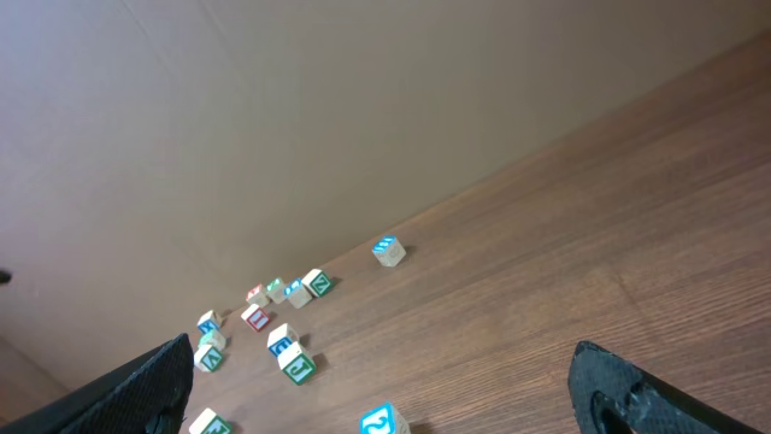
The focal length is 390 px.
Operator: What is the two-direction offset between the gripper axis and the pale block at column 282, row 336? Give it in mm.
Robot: 128 millimetres to the left, then 274 millimetres down
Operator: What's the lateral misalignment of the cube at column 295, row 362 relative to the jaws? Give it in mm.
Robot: 99 millimetres to the left
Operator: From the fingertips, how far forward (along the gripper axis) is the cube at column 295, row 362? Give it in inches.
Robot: 10.2 inches
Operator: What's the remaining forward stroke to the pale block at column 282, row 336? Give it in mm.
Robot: 313 millimetres
